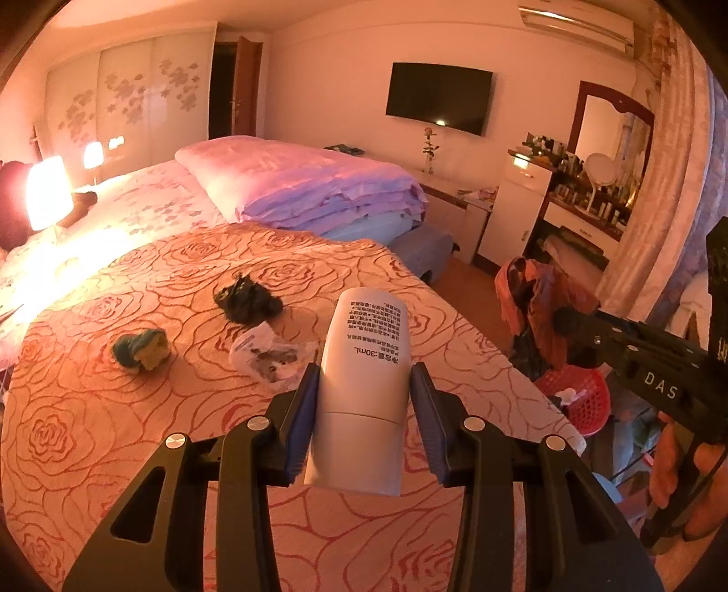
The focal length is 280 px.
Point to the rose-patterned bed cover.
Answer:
(114,456)

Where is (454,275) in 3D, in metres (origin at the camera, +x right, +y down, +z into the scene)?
(0.532, -0.162, 1.586)

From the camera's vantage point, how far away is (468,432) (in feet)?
0.23

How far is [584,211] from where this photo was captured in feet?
3.68

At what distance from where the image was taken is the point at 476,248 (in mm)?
1659

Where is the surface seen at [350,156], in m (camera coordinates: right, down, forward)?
(-0.066, -0.725, 1.259)

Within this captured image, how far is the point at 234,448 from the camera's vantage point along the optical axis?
6.2 centimetres

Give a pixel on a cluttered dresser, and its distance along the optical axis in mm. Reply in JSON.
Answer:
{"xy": [592, 200], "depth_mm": 1067}

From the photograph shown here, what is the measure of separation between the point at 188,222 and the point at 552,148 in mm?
1956

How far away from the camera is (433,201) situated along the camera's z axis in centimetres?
172.7

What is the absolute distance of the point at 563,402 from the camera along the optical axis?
380mm

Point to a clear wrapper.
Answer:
[269, 358]

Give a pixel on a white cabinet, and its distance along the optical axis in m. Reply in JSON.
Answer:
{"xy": [519, 213], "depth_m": 1.360}

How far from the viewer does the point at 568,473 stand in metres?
0.05

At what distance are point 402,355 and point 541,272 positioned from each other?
0.364ft

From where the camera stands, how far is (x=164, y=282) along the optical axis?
306mm

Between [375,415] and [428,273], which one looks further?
[428,273]

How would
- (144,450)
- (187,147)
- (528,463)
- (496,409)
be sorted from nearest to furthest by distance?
(528,463)
(144,450)
(496,409)
(187,147)

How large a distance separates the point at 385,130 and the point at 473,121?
2.938 ft

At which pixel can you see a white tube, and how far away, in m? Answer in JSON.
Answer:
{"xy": [366, 378], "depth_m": 0.108}

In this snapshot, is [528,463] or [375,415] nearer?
[528,463]

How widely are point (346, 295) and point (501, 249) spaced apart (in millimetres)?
1673

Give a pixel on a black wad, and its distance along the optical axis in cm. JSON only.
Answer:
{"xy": [248, 298], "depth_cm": 25.6}
